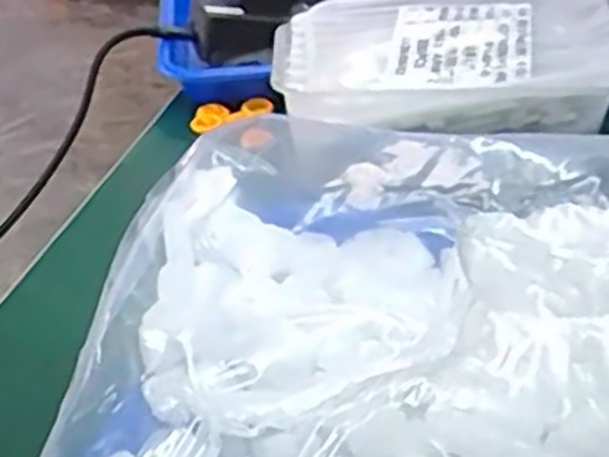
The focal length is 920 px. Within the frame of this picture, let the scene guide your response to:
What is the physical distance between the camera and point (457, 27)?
49.5 cm

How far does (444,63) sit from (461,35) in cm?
3.4

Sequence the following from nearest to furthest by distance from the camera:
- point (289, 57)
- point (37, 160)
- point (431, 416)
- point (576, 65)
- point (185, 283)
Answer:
point (431, 416) < point (185, 283) < point (576, 65) < point (289, 57) < point (37, 160)

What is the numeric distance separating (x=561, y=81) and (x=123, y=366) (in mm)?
267

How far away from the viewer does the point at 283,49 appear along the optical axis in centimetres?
50.9

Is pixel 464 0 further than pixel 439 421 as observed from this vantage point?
Yes

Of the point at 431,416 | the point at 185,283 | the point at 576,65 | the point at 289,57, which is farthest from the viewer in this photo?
the point at 289,57

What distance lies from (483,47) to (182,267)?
235 mm

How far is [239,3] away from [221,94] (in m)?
0.09

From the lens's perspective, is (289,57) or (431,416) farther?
(289,57)

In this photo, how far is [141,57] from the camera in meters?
2.25

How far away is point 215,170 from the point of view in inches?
13.86

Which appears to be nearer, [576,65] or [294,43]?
[576,65]

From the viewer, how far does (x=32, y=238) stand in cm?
166.2

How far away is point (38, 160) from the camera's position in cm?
202.2

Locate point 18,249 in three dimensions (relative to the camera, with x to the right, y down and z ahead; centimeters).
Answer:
(-52.1, 3.8, 164.2)

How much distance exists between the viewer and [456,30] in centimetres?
49.5

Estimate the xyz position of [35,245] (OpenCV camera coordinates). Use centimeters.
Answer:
(-49.2, 3.1, 165.7)

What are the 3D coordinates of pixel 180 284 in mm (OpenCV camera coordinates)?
(-41, 19, 306)

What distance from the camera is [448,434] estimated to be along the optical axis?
254 mm

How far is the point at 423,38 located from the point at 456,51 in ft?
0.12

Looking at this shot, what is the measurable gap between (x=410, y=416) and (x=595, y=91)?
234 mm

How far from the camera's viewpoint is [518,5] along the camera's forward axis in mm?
504
